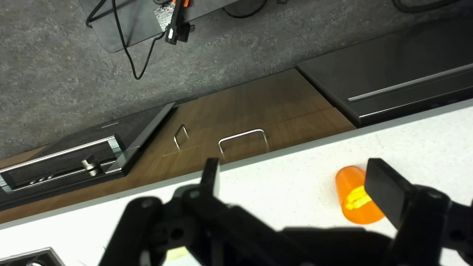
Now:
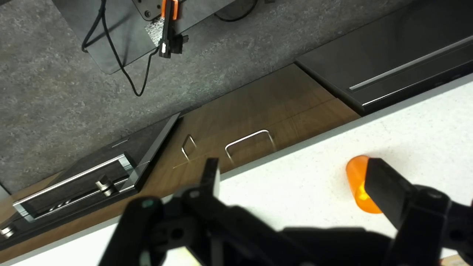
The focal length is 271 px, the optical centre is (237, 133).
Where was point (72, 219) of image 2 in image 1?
[53, 195]
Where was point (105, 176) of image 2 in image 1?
[92, 156]
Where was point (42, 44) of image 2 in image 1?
[42, 14]
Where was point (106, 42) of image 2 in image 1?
[112, 20]
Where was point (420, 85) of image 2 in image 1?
[417, 105]
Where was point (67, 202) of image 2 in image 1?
[49, 177]
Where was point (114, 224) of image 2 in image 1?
[97, 204]
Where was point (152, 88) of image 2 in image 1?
[149, 74]
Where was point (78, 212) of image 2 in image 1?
[60, 188]
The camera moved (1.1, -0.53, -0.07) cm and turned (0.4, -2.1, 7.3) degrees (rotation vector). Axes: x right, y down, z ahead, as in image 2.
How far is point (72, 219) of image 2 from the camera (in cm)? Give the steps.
Match in image 1: (53, 195)
Lens distortion: small
With the camera's turn undone = (53, 195) rotated by (-0.4, 2.1, -7.3) degrees = (76, 217)
Disparity in x = 76 - 72 = 4 px, too small to triangulate
Depth by eye ≈ 71.5 cm
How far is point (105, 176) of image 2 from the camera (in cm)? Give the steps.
Match in image 1: (92, 156)
Lens distortion: small
With the camera's turn undone = (92, 156) rotated by (-0.4, 2.1, -7.3) degrees = (109, 175)
Disparity in x = 109 - 105 = 4 px, too small to triangulate
Depth by eye ≈ 75.9 cm
